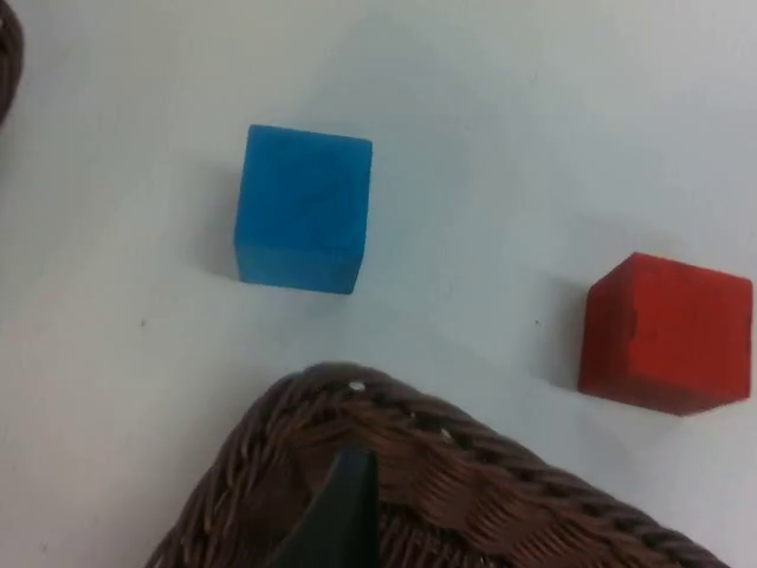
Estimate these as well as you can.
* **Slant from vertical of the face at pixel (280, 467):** 19 degrees
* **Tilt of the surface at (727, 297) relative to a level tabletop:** 2 degrees
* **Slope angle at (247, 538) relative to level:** 74 degrees
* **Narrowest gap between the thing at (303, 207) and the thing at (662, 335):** 10.3 cm
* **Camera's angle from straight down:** 20 degrees
